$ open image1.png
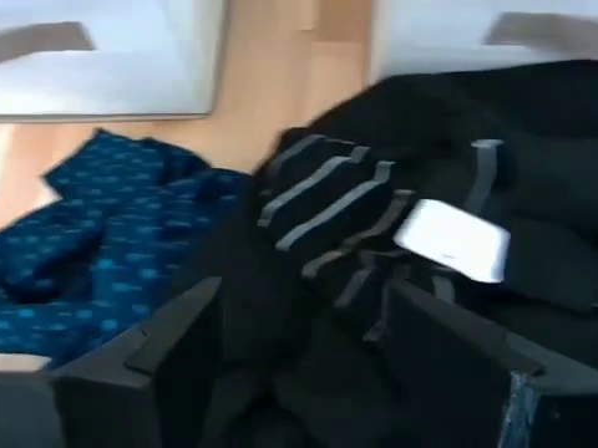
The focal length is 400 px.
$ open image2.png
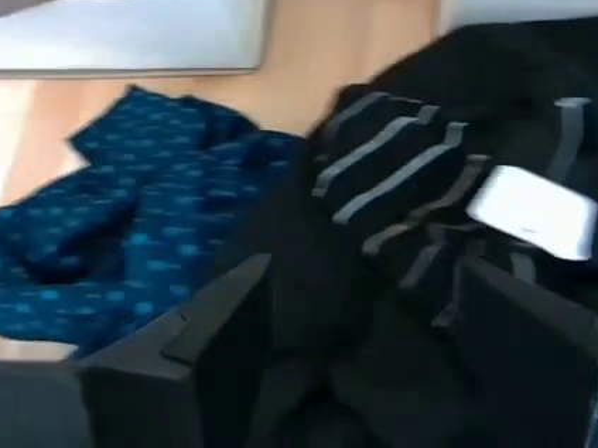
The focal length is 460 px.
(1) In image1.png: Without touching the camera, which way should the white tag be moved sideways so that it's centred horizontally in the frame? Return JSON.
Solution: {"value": "left"}
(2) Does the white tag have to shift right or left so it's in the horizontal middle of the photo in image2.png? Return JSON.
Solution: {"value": "left"}
